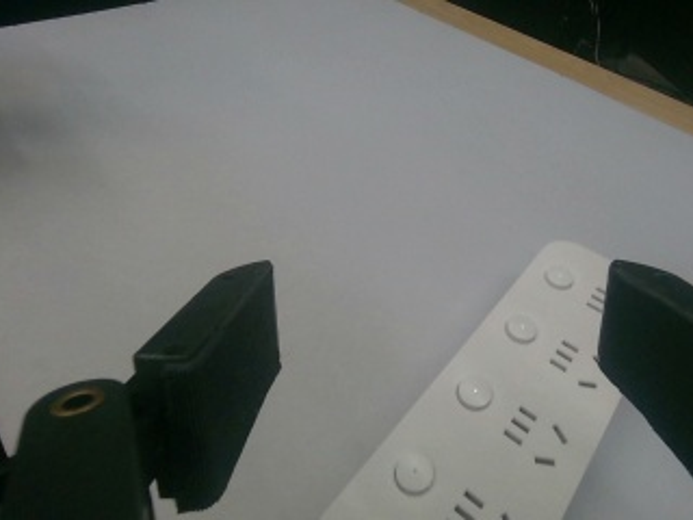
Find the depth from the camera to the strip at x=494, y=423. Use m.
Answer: Around 0.18 meters.
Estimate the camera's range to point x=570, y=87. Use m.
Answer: 0.45 meters.
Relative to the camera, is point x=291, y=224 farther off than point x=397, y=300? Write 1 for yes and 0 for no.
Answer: 1
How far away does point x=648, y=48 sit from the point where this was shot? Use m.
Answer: Somewhere near 1.74 meters.
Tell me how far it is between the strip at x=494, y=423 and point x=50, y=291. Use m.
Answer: Straight line: 0.24 meters.
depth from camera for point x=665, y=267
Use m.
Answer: Approximately 0.29 meters.
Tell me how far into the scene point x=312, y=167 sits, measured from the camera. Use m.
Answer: It's roughly 0.35 meters from the lens.
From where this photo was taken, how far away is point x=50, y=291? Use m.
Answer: The depth is 0.27 meters.
